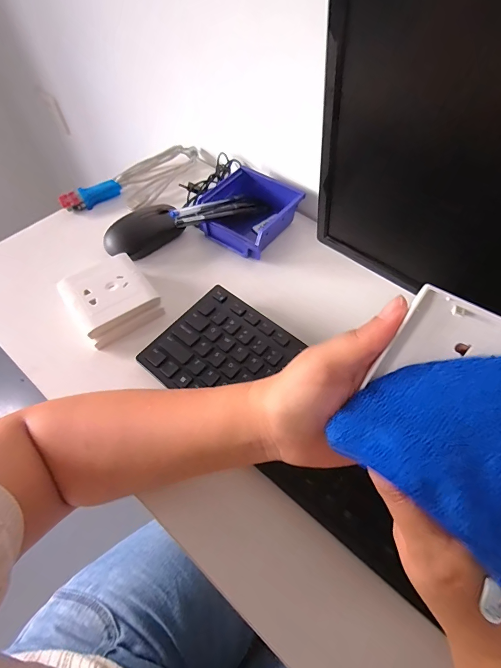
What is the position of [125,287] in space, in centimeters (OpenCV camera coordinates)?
(-14.0, -5.1, 40.1)

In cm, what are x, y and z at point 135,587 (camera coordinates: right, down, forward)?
(-13.2, 29.3, 41.5)

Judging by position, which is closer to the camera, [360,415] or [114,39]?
[360,415]

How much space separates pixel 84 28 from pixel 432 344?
1.330m

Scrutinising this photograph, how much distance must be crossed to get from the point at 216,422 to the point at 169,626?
31.9cm

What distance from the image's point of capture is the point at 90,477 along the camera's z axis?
0.266 m

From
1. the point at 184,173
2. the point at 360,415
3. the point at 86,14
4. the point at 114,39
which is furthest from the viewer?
the point at 114,39

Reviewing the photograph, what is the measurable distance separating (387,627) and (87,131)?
1484mm

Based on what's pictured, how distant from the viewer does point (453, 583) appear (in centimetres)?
17.8

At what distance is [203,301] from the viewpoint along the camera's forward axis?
0.406m

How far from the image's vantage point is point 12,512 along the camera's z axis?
0.223m

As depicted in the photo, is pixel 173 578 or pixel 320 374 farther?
pixel 173 578

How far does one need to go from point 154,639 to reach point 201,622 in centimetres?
5.2

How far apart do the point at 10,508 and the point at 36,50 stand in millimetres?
1170

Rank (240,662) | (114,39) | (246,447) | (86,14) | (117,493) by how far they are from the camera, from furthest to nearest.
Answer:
(114,39)
(86,14)
(240,662)
(117,493)
(246,447)

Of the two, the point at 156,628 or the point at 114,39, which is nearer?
the point at 156,628

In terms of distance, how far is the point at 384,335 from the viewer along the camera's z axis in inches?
7.53

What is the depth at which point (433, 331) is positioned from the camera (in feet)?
0.628

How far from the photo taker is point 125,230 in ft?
1.520

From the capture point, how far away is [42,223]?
49.3 cm

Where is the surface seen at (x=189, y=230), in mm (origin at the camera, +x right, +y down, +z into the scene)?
(-83, -142, 495)

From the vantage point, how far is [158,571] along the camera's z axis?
0.430m

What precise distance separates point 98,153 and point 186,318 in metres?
1.368
